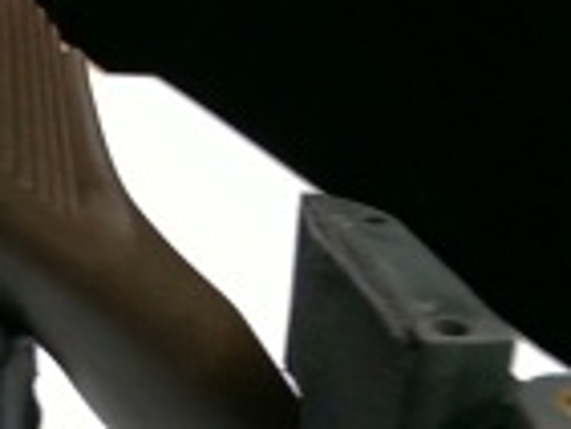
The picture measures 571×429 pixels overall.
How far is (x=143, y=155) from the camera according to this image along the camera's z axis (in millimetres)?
489

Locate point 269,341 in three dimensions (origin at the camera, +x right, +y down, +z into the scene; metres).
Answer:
(-0.008, 0.056, 0.389)

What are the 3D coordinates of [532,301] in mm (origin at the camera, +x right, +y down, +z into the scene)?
(261, 97, 1028)

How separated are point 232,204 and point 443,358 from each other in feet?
1.358

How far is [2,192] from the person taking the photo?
77mm

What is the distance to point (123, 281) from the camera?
84mm

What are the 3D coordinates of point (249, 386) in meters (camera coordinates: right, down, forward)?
(-0.004, 0.018, 0.094)

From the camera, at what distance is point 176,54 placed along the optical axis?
50.12 inches

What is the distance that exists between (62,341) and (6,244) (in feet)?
0.040

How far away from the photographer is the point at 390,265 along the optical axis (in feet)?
0.307

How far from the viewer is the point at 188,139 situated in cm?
54.2

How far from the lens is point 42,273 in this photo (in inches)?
3.18

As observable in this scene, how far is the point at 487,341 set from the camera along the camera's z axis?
81 mm

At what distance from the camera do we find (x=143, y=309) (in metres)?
0.085
